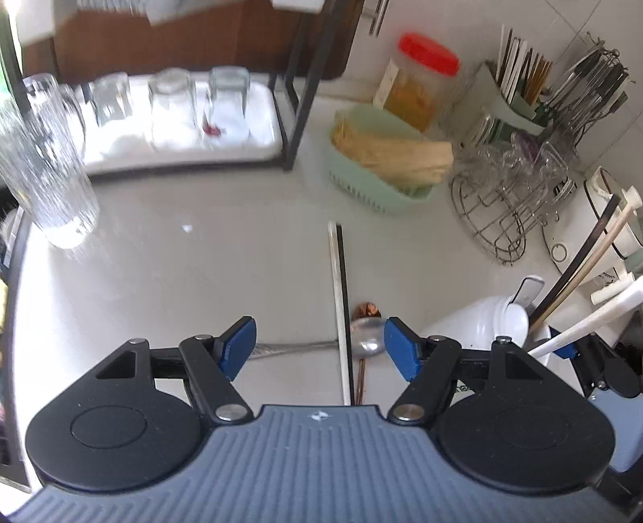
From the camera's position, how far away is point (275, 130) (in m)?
0.34

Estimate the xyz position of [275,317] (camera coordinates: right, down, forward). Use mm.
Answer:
(-40, 57, 262)

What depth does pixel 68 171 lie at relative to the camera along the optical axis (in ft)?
0.59

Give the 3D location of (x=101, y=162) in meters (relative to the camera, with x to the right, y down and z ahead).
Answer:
(-0.239, -0.099, 0.254)

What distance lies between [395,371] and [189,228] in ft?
0.80

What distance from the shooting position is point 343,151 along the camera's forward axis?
31.6 centimetres

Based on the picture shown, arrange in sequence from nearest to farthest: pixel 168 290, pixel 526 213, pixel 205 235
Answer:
pixel 168 290, pixel 205 235, pixel 526 213

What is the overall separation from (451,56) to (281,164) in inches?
10.97

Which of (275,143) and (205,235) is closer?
(205,235)

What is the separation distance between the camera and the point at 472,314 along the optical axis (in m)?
0.20

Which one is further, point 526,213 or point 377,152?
point 526,213

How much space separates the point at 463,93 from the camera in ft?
1.30

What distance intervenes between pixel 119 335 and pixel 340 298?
0.21 metres

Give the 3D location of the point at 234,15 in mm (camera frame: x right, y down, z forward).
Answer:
(-88, -242, 226)

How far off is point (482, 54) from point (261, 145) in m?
0.41

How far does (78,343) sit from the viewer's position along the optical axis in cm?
19.0

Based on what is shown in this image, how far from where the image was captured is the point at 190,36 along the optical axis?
23.0 cm

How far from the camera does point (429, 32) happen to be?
1.113ft

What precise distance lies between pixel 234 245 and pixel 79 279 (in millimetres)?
162

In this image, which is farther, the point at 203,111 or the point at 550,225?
the point at 550,225

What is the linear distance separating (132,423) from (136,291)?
8.75 inches

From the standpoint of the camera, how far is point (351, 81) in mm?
423

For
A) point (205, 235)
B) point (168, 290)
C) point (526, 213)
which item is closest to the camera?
point (168, 290)
